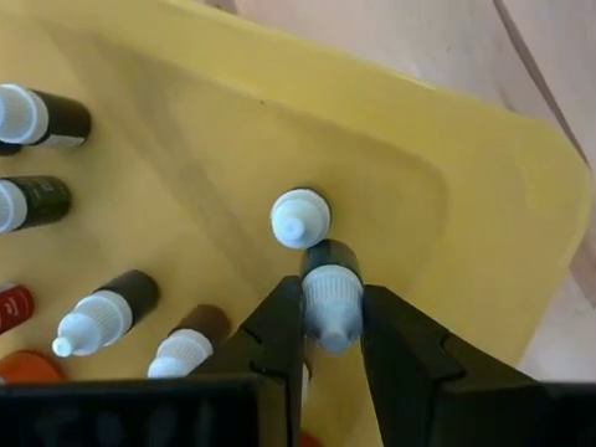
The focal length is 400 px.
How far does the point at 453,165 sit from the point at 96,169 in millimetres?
137

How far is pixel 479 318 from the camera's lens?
155 mm

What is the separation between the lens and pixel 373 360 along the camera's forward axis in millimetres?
85

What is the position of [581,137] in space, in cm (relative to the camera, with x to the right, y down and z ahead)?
(10.1, -3.1, 14.2)

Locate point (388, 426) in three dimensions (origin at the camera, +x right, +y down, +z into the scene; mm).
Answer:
(17, 39, 77)

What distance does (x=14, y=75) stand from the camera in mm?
156

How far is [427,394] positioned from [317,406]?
0.386 ft

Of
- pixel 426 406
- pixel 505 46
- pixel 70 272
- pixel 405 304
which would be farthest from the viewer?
pixel 70 272

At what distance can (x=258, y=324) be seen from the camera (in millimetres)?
76

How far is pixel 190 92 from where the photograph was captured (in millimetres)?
151

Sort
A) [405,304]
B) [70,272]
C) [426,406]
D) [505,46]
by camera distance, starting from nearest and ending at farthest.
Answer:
[426,406] → [405,304] → [505,46] → [70,272]

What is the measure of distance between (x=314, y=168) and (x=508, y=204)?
0.073 meters

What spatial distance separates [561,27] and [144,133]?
155 millimetres

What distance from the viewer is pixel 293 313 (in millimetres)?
82

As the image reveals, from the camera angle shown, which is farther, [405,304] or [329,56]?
[329,56]

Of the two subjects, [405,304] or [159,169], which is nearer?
[405,304]

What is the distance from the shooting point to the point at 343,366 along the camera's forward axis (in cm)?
16.2

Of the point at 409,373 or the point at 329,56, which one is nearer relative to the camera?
the point at 409,373

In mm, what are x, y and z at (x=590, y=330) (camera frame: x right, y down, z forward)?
(112, 41, 152)

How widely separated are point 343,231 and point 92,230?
0.101 m

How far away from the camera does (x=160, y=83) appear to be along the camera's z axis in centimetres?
15.2

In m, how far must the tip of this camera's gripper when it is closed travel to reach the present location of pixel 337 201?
0.052

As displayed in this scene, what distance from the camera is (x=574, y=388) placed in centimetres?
3.5

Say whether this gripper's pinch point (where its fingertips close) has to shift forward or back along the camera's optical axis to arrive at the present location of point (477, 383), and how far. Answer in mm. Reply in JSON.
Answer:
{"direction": "back", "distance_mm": 53}

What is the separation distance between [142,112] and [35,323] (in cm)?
10.2

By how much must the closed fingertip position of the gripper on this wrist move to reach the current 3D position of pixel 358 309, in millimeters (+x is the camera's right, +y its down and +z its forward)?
(3, 0, -15)

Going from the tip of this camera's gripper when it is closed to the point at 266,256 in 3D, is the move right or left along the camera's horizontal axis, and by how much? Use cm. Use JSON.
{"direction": "left", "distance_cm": 2.3}
